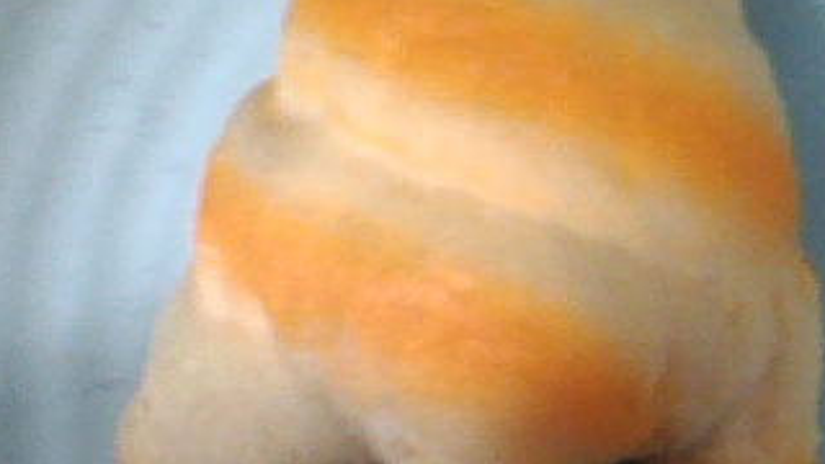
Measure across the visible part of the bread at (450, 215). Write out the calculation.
True size: about 6.2 cm
Opposite edges: (219, 140), (822, 338)
Size in pixels = sqrt((822 - 219)^2 + (338 - 140)^2) = 635 px
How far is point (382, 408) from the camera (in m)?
0.103
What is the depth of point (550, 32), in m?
0.111
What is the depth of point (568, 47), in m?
0.111
